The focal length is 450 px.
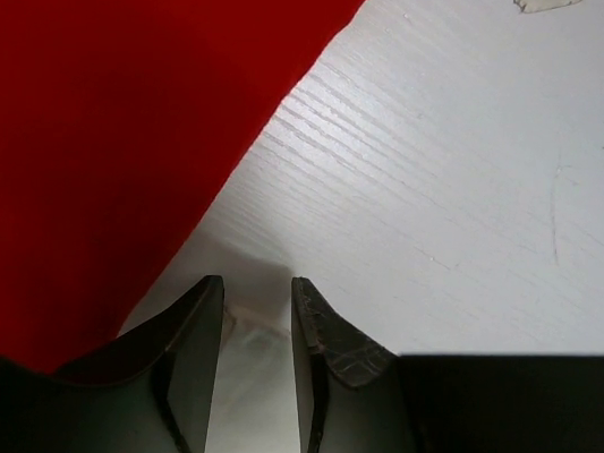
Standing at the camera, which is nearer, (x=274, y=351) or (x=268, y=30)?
(x=268, y=30)

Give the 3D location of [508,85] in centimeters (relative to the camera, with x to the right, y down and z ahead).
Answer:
(7.1, -4.9, 15.9)

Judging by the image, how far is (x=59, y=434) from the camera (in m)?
0.04

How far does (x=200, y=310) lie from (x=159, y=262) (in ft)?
0.15

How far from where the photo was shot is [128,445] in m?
0.06

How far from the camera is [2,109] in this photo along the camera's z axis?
12.2 centimetres

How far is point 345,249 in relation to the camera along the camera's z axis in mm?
158

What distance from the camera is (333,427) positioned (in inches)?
2.01

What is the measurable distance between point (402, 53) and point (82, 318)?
13.7cm

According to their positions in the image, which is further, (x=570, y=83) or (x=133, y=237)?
(x=570, y=83)

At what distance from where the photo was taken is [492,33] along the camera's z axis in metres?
0.15

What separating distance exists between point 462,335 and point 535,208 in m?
0.06

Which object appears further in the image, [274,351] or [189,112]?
[274,351]

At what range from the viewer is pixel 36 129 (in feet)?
0.41

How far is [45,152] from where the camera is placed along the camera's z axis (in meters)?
0.13

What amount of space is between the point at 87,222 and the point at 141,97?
0.141 feet

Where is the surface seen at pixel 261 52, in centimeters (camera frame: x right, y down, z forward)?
(-1.3, -5.3, 13.6)

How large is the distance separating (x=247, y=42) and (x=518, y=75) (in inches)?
3.72

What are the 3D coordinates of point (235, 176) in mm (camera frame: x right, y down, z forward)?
(-22, -16, 143)

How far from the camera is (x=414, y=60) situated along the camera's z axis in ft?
0.49
